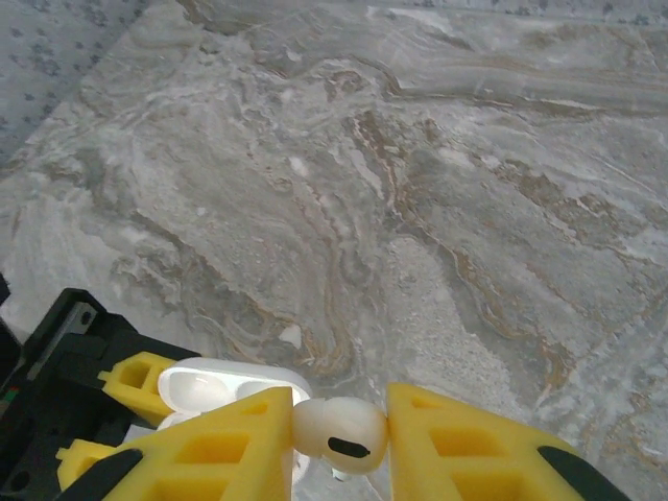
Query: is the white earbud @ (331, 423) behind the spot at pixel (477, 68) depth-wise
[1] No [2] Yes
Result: [1] No
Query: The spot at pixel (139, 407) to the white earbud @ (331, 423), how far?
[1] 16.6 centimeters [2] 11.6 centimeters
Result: [2] 11.6 centimeters
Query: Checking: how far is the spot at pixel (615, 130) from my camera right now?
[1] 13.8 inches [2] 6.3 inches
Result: [1] 13.8 inches
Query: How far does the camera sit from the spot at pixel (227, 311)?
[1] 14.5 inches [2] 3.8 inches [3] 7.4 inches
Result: [1] 14.5 inches
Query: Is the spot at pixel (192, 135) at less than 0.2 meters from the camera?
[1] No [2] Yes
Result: [1] No
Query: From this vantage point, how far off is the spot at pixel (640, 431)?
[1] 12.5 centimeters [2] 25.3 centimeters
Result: [2] 25.3 centimeters
